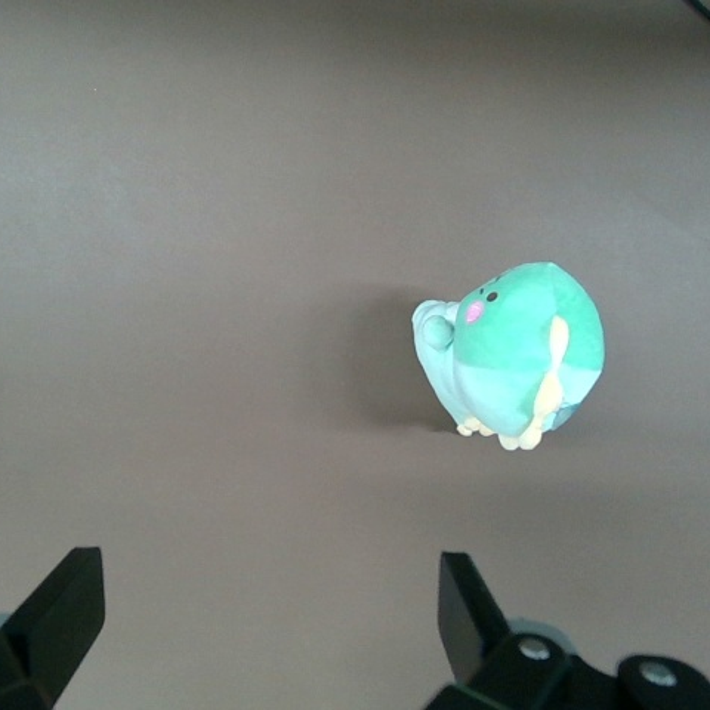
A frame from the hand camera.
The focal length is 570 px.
Query: Seen from my wrist camera, is the plush at <509, 355> above or below my line, and how far? Measure in metres.
Result: up: 0.035 meters
Query: teleop check: sideways distance from claw to the plush at <509, 355>? Measure in metres.
Result: right: 0.145 meters
Query: Along the gripper's forward direction, how far do the fingertips have left to the plush at <509, 355>? Measure in metres.
Result: about 0.227 meters
